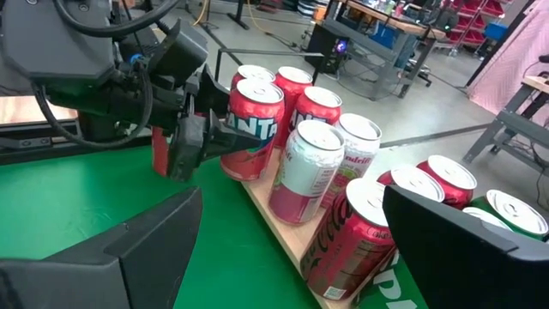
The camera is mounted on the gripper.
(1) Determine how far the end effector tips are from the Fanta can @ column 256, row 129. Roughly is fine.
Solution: Approximately 210mm.
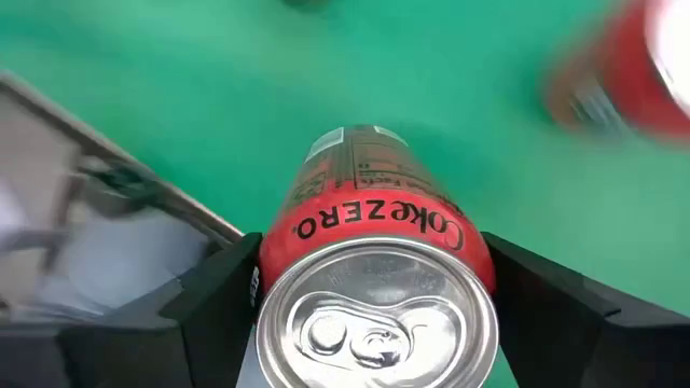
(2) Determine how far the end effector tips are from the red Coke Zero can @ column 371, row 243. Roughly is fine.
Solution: Approximately 39mm.
